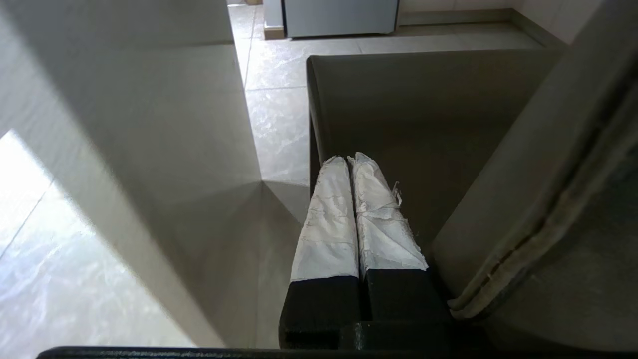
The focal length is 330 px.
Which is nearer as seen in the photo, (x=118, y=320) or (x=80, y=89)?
(x=80, y=89)

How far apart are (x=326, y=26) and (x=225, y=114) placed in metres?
1.46

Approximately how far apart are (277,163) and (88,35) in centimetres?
97.9

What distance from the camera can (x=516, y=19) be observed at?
6.231 feet

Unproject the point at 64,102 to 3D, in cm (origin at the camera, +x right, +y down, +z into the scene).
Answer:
(-15.0, -4.6, 18.4)

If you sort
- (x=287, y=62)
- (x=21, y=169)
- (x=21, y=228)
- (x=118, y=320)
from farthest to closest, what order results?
1. (x=287, y=62)
2. (x=21, y=169)
3. (x=21, y=228)
4. (x=118, y=320)

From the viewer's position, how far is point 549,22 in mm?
1662

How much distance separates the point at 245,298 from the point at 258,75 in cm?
127.0

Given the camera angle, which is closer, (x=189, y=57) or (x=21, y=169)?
(x=189, y=57)

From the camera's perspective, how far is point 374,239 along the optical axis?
0.09 meters

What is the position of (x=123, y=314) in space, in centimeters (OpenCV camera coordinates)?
(-48.9, 32.2, 77.7)

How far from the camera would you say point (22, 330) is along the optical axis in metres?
0.75

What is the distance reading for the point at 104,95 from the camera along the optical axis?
0.22m

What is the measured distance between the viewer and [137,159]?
264mm

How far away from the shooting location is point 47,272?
0.85 meters

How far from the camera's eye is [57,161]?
0.21m

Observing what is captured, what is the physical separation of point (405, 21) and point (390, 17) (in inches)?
7.96

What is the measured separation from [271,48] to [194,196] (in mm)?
1675

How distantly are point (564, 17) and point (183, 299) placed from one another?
203.6cm

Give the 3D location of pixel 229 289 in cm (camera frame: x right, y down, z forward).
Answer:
(-15.7, 18.0, 54.0)

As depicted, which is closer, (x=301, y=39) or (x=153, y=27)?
(x=153, y=27)

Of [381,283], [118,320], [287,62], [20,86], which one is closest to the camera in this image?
[381,283]

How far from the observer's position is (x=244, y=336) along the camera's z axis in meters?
0.62
